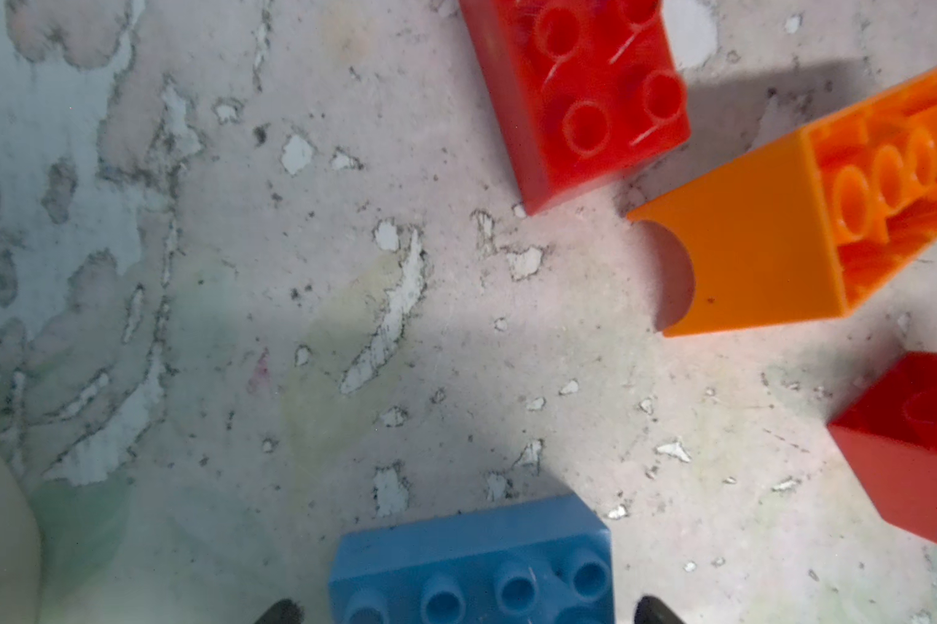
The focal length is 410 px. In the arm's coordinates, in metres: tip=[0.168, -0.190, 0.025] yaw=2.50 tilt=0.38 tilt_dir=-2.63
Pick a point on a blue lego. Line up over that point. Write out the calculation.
Blue lego: pixel (473, 602)
Where the gripper would land: (465, 605)
Offset right in the picture ≈ 0.001 m
Offset up in the picture ≈ 0.006 m
Picture right, in the arm's axes = (cos(yaw), sin(yaw)) = (cos(2.50), sin(2.50)) = (-0.801, 0.598)
Picture up, in the arm's axes = (-sin(yaw), cos(yaw)) = (-0.598, -0.801)
Move = offset right * picture right + offset up * picture up = 0.001 * (-0.801, 0.598) + 0.006 * (-0.598, -0.801) = (-0.004, -0.004) m
Goal = tip + move = (0.168, -0.190) + (-0.004, -0.004) = (0.164, -0.194) m
Distance to move = sqrt((-0.004)^2 + (-0.004)^2) = 0.006 m
Lined up already (within 0.02 m)? 0.006 < 0.02, so yes
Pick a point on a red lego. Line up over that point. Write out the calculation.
Red lego: pixel (577, 85)
Where the gripper would land: (465, 605)
Offset right in the picture ≈ 0.021 m
Offset up in the picture ≈ 0.103 m
Picture right, in the arm's axes = (cos(yaw), sin(yaw)) = (cos(2.50), sin(2.50)) = (-0.801, 0.598)
Picture up, in the arm's axes = (-sin(yaw), cos(yaw)) = (-0.598, -0.801)
Move = offset right * picture right + offset up * picture up = 0.021 * (-0.801, 0.598) + 0.103 * (-0.598, -0.801) = (-0.078, -0.070) m
Goal = tip + move = (0.168, -0.190) + (-0.078, -0.070) = (0.090, -0.260) m
Distance to move = sqrt((-0.078)^2 + (-0.070)^2) = 0.105 m
Lined up already (within 0.02 m)? 0.105 >= 0.02, so no
